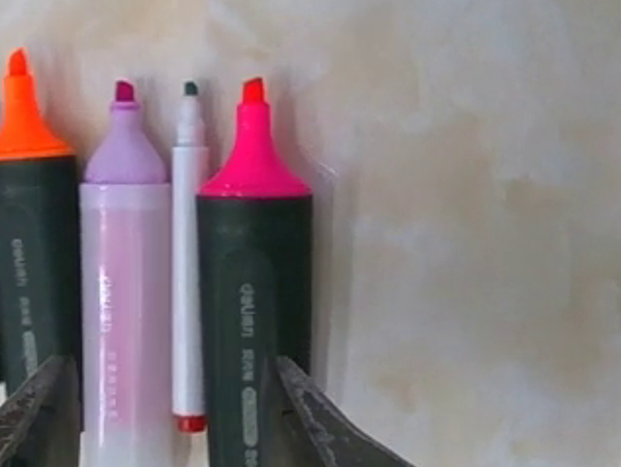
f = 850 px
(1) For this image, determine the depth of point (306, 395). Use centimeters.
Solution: About 12.0cm.
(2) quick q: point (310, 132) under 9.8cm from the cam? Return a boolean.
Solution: False
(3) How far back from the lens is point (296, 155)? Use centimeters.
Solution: About 20.6cm.
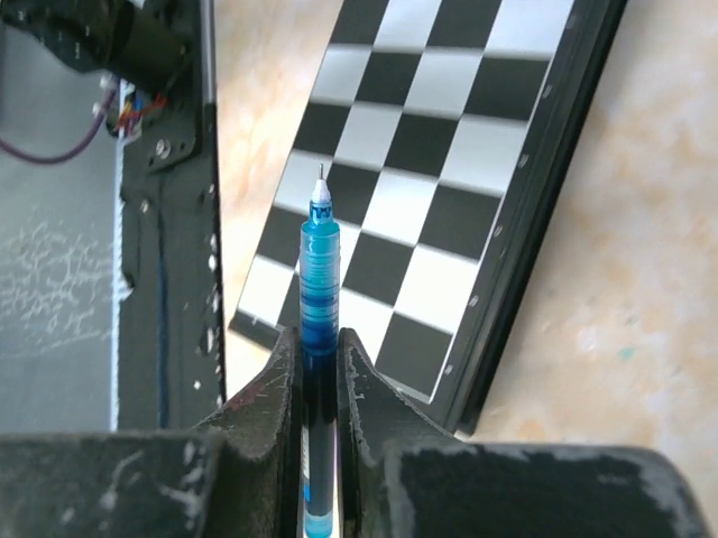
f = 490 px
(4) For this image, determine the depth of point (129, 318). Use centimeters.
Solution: About 41.2cm.
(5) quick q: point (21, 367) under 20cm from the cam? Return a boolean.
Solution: False
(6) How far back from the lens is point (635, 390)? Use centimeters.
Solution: About 23.0cm.
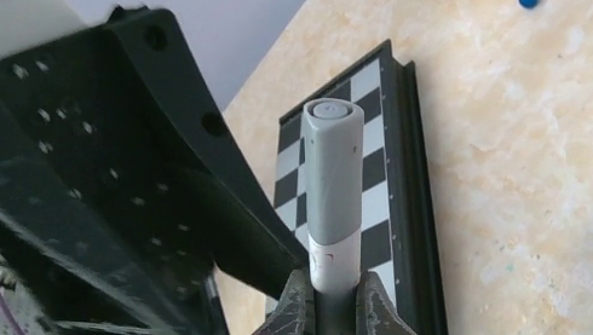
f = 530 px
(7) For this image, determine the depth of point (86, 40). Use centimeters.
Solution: About 17.5cm.
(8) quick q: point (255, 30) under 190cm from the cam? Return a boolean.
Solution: True
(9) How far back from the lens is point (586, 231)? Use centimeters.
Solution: About 30.4cm.
